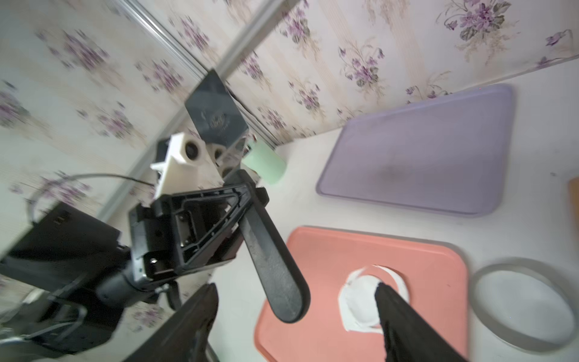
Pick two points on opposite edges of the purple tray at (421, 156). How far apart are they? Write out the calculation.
Physical span: about 38.4 cm
Opposite edges: (342, 129), (507, 153)
Span in pixels = sqrt((507 - 342)^2 + (153 - 129)^2) = 167 px
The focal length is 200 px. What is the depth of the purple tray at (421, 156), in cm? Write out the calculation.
Distance from the camera = focal length * physical span / span in pixels = 200 * 38.4 / 167 = 46.0 cm
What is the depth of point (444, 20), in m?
0.398
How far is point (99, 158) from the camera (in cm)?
61.7
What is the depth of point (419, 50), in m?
0.454
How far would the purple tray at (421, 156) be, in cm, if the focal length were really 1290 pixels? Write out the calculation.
Distance from the camera = focal length * physical span / span in pixels = 1290 * 38.4 / 167 = 296.6 cm
